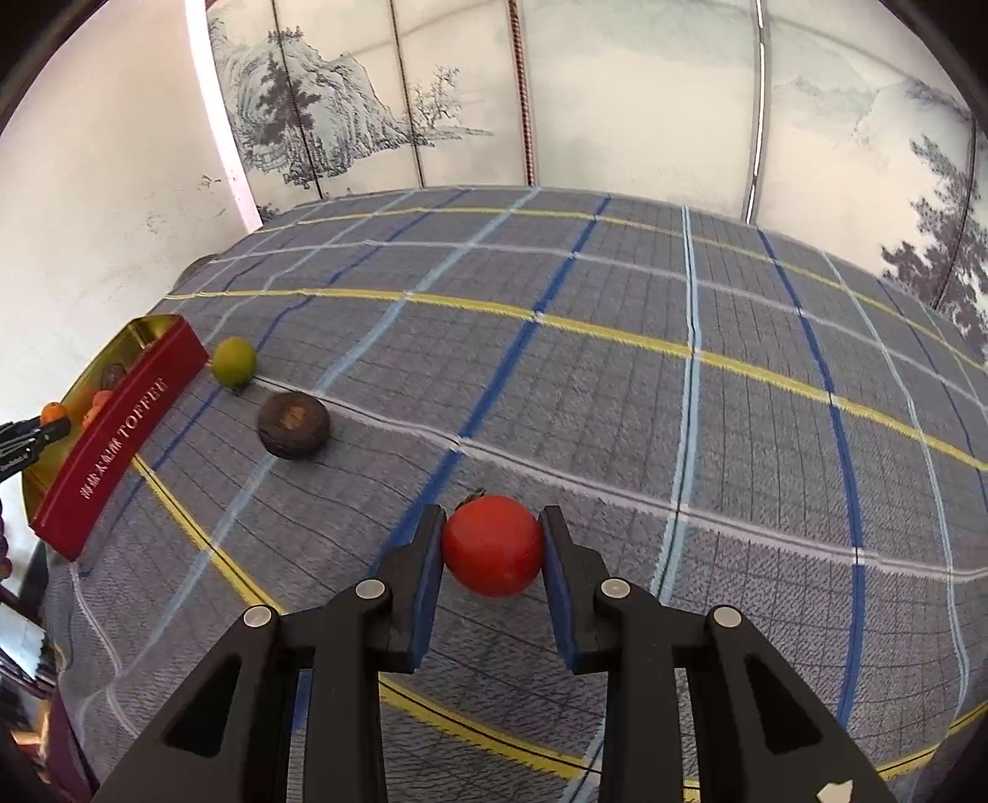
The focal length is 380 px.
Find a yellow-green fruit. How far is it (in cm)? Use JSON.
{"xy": [234, 358], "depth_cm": 21.5}
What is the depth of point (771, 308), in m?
0.235
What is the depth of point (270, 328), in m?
0.279
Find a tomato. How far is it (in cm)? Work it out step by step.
Location: (492, 539)
Opposite edges: (459, 580), (528, 511)
Size in the image = √((528 - 459)² + (580 - 511)²) = 98 px
True size ≈ 2.9 cm
Distance from the camera = focal length × true size / size in the image = 380 × 2.9 / 98 = 11.2 cm
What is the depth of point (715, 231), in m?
0.341
